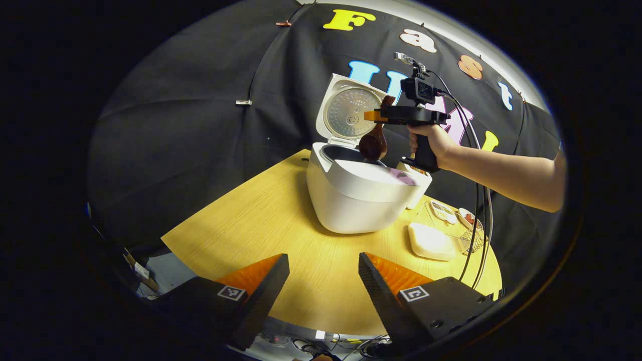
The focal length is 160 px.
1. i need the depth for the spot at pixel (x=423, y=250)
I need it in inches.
approx. 13.3 in
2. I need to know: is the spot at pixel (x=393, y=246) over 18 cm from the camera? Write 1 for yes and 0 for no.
1
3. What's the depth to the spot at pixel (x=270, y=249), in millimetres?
approx. 278 mm
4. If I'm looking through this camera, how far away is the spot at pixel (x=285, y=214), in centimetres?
approx. 38.7 cm
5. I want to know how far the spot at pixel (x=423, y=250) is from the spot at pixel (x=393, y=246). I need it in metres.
approx. 0.089 m
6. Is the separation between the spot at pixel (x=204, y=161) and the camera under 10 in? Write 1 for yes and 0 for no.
0
